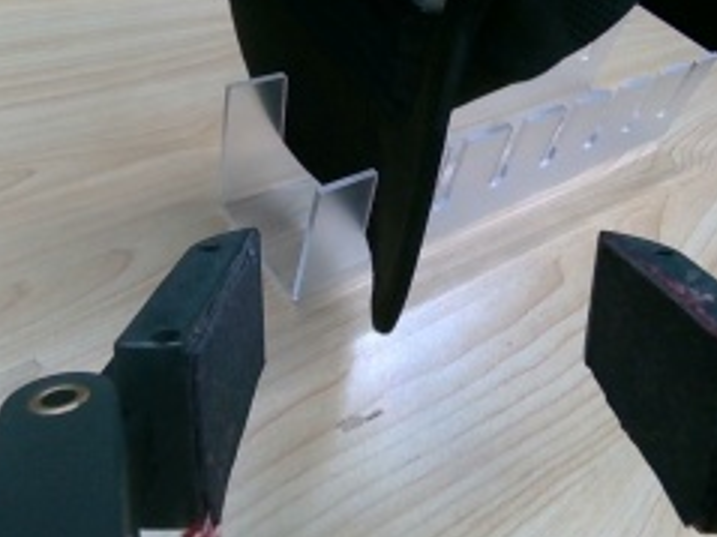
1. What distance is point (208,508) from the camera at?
7.8 centimeters
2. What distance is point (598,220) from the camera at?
36.0 centimeters
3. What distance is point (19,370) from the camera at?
23.5 centimeters
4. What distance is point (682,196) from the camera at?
39.1 centimeters
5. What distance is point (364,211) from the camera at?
25.8 centimeters
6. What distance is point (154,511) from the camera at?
7.7 centimeters
